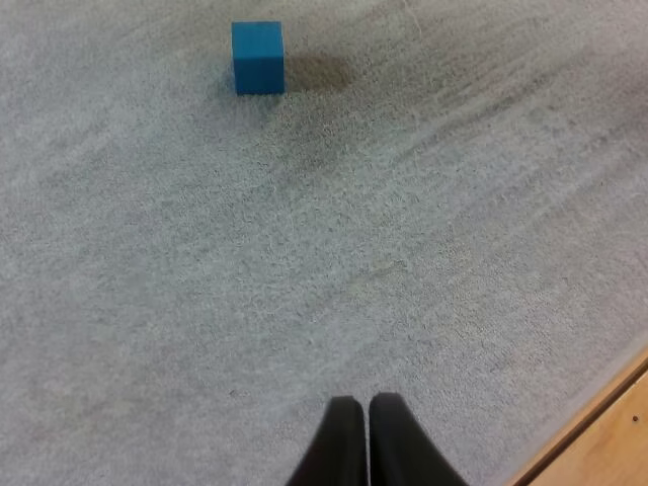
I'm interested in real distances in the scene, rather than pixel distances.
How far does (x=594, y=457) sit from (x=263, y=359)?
0.702 feet

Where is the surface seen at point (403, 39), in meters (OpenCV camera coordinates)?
(0.060, -0.193, 0.559)

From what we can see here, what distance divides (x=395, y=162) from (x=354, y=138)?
4.0 cm

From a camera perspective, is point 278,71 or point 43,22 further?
point 43,22

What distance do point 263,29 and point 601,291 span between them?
0.328m

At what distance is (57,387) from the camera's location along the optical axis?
0.391 metres

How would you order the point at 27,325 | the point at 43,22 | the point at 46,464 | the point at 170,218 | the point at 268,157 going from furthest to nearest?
the point at 43,22 → the point at 268,157 → the point at 170,218 → the point at 27,325 → the point at 46,464

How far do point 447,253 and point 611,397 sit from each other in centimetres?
14.2

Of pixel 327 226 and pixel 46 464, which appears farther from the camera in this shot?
pixel 327 226

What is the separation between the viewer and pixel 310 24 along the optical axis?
56.5 centimetres

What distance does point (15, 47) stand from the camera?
0.540 m

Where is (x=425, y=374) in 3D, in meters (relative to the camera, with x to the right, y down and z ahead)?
(0.058, 0.078, 0.403)

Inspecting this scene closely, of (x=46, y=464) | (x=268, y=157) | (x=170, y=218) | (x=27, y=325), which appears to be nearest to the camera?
(x=46, y=464)

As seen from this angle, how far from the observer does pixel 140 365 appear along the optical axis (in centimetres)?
39.9

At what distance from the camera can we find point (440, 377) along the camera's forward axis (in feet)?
1.318

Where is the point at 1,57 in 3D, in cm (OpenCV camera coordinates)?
(-28.8, -17.0, 53.4)

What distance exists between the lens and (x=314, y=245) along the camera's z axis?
1.471 feet

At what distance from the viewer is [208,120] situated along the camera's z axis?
0.504 m

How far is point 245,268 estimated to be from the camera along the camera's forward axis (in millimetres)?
437

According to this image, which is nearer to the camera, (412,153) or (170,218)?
(170,218)

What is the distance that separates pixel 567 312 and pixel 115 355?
30.5cm

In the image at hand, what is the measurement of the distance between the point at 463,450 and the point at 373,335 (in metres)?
0.091

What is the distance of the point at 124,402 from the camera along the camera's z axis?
0.387 m
